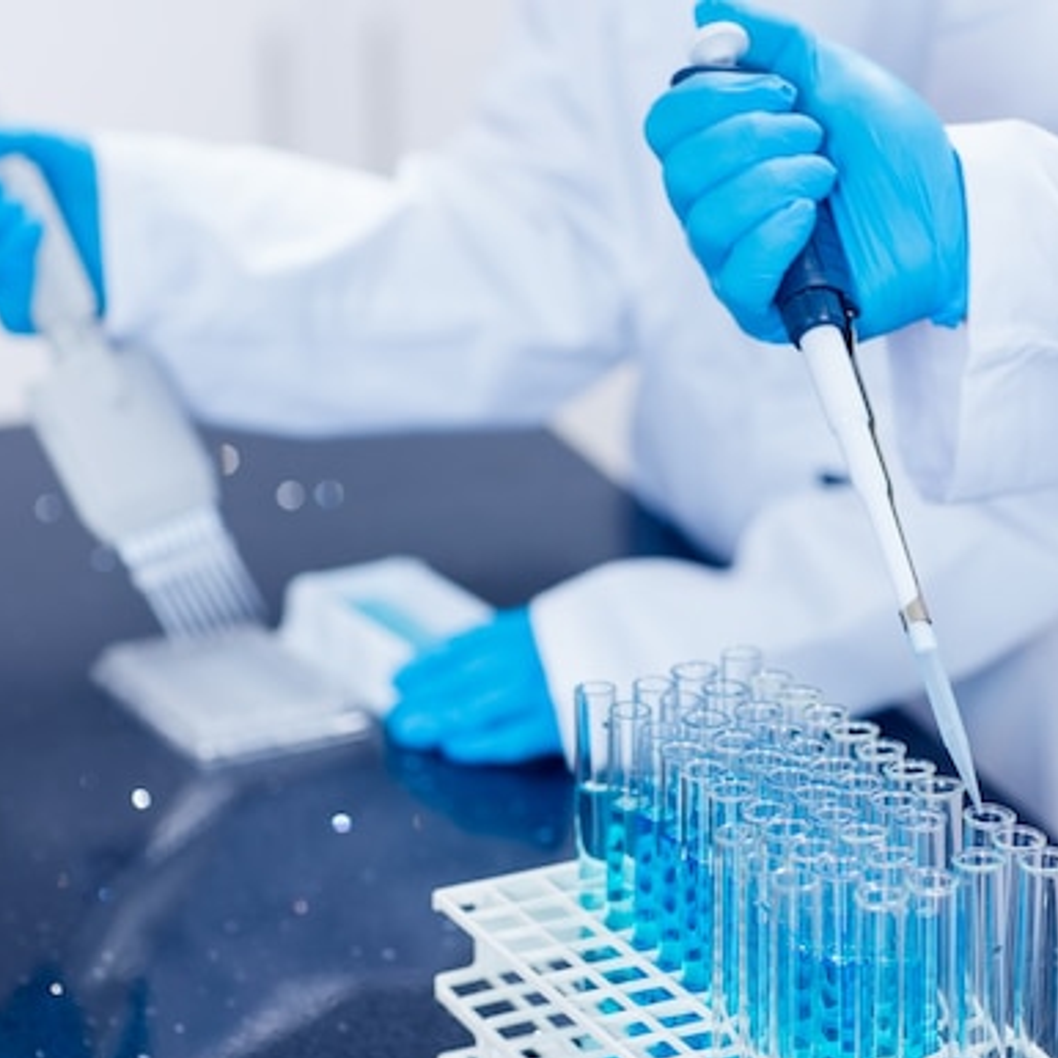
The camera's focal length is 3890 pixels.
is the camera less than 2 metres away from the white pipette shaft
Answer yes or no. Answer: Yes.
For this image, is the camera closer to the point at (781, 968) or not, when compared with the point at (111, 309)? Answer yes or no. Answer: Yes.
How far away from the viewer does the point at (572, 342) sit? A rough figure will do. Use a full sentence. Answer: In this image, the depth of the point at (572, 342) is roughly 1.8 metres.
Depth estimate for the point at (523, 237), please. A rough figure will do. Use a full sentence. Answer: Seen from the camera, the point at (523, 237) lies at a depth of 1.8 metres.
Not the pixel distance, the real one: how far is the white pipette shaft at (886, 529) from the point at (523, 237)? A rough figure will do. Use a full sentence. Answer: The direct distance between the white pipette shaft at (886, 529) and the point at (523, 237) works out to 0.6 metres.
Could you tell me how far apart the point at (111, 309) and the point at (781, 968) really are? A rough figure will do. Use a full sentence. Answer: The point at (111, 309) and the point at (781, 968) sit about 0.6 metres from each other.
